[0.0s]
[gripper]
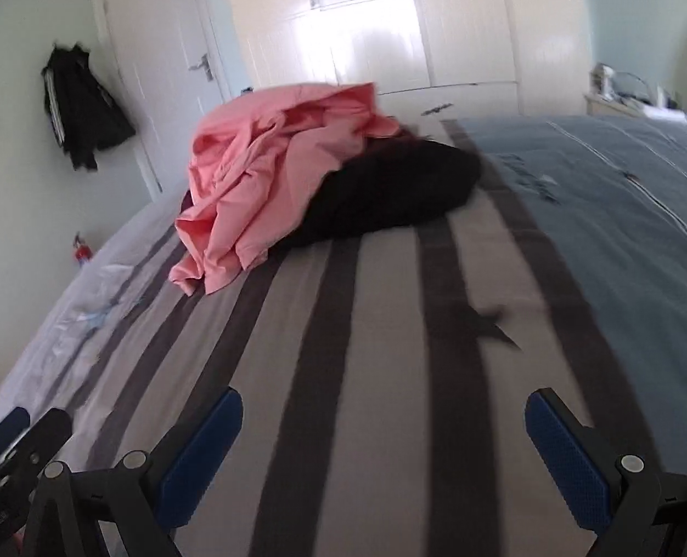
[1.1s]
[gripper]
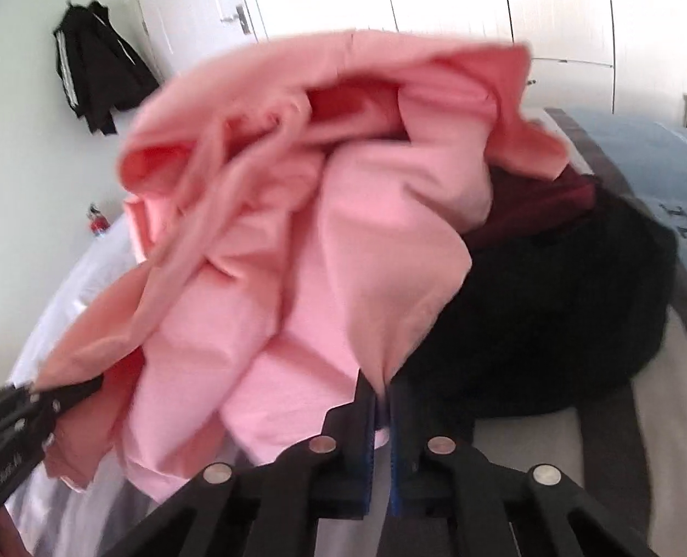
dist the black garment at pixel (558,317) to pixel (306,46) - 21 centimeters.
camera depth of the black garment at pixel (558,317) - 16 centimeters.
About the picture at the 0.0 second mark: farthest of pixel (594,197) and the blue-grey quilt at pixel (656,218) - Pixel (594,197).
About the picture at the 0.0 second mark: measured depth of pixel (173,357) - 33 centimeters.
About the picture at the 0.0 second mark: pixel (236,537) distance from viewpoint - 16 centimeters.
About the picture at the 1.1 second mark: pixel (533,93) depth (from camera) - 97 centimeters.
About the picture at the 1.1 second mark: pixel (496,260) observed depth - 16 centimeters.
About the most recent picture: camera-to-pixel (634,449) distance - 11 centimeters.
